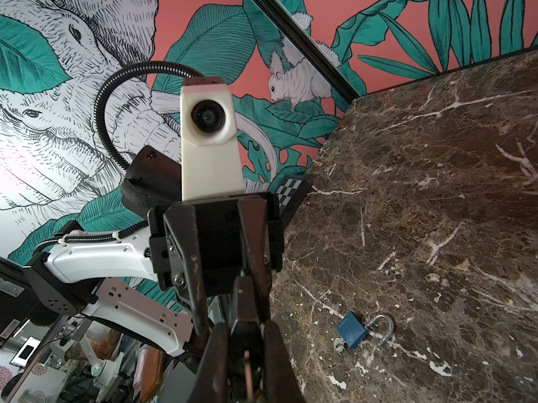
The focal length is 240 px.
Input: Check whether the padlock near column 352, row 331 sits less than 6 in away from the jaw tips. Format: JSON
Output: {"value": false}
